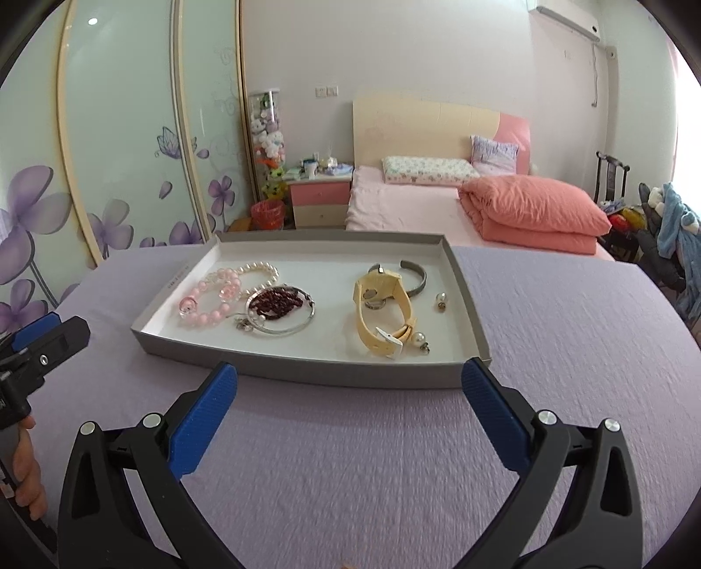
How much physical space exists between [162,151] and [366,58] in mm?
1577

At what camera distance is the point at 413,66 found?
1524 mm

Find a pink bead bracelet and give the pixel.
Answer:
(206, 301)

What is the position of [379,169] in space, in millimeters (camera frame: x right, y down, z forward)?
(221, -859, 1891)

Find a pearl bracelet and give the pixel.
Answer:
(258,269)

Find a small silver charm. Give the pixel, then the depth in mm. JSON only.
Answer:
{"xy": [242, 324], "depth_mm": 254}

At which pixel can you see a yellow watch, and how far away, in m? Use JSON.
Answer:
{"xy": [380, 306], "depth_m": 0.270}

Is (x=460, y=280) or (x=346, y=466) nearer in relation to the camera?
(x=346, y=466)

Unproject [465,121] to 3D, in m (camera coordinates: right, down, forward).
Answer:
(0.892, -1.261, 1.684)

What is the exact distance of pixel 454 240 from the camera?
3.397ft

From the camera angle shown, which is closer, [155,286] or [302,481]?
[302,481]

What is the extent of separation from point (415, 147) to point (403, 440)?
6.883 feet

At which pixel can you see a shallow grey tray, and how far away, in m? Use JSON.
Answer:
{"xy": [467, 301], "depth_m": 0.237}

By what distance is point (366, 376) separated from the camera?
18.5 centimetres

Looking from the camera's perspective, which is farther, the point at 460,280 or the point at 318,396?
the point at 460,280

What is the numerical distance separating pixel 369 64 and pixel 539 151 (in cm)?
162.4

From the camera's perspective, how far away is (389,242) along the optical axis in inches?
13.70

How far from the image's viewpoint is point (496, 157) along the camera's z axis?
168.1 cm

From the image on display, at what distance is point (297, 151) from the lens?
1.991 meters

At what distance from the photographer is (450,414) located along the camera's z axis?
173 millimetres

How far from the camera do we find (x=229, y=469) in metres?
0.140

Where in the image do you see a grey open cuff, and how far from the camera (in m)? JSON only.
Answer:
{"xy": [422, 285], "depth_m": 0.288}

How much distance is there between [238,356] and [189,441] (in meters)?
0.131
